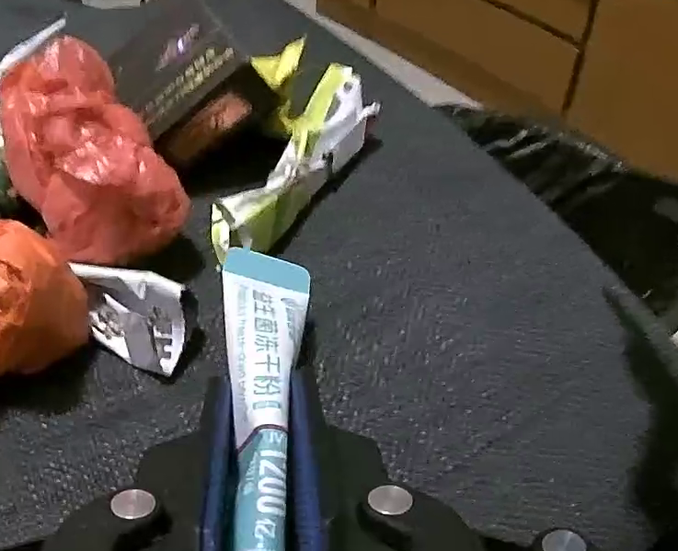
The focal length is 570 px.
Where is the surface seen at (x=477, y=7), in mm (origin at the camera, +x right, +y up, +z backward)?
(342, 617, -1200)

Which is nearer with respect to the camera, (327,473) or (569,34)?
(327,473)

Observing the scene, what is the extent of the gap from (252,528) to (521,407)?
2.86 inches

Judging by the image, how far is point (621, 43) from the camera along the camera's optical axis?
3.061 feet

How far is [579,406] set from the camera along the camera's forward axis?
0.132 metres

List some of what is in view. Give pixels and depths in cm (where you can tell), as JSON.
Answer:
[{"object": "teal tube", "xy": [262, 370], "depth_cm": 11.8}, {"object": "table", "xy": [479, 297]}]

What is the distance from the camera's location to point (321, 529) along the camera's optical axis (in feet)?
0.245

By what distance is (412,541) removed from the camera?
7.1cm

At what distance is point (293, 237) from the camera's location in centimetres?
16.5

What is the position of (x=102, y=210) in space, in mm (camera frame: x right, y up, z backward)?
(-49, 14, -111)

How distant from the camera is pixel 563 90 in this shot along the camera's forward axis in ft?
3.665

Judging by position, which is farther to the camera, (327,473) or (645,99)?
(645,99)

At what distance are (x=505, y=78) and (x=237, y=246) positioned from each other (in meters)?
1.271

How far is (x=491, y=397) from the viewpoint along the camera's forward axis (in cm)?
13.3

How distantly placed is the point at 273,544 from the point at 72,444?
2.21 inches

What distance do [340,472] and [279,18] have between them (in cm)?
27.1

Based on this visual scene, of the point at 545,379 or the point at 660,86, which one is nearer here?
the point at 545,379

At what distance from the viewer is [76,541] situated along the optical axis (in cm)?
6.4
